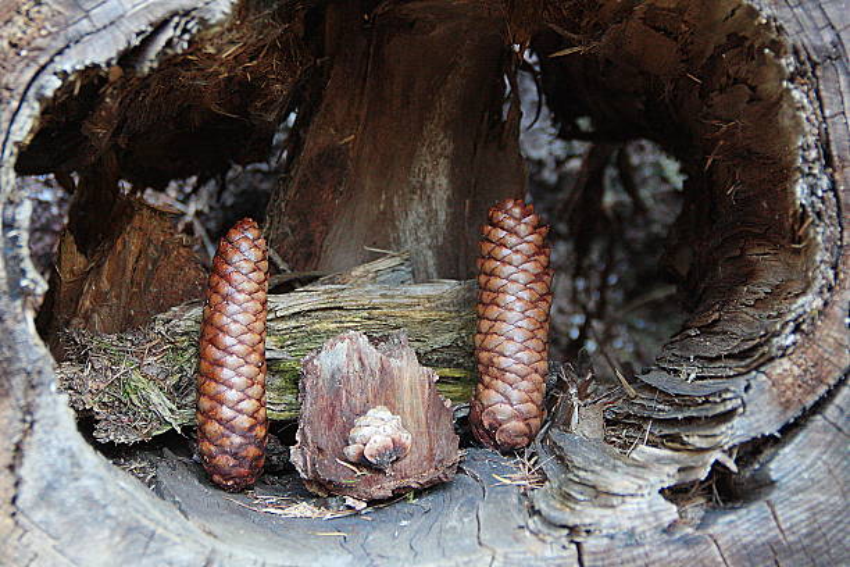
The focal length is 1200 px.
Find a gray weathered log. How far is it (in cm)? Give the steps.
Pixel: (295, 328)
Endpoints: (61, 387), (470, 311)
Span in the image = sqrt((470 - 61)^2 + (387 - 311)^2) = 416 px
Real span: about 20.5 cm
Depth = focal length * real span / span in the image = 1200 * 20.5 / 416 = 59.1 cm
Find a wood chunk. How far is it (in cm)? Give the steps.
Pixel: (354, 396)
Endpoints: (317, 353), (428, 485)
Span in the image = sqrt((428 - 317)^2 + (485 - 353)^2) = 172 px
Real span: about 7.8 cm
Depth = focal length * real span / span in the image = 1200 * 7.8 / 172 = 54.4 cm
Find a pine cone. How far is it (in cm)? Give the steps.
Pixel: (235, 360)
Endpoints: (229, 488), (243, 218)
Span in the image = sqrt((243 - 229)^2 + (488 - 218)^2) = 270 px
Real span: about 12.0 cm
Depth = focal length * real span / span in the image = 1200 * 12.0 / 270 = 53.3 cm
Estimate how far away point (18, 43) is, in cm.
44.1
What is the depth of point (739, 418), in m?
0.476
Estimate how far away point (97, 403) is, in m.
0.547
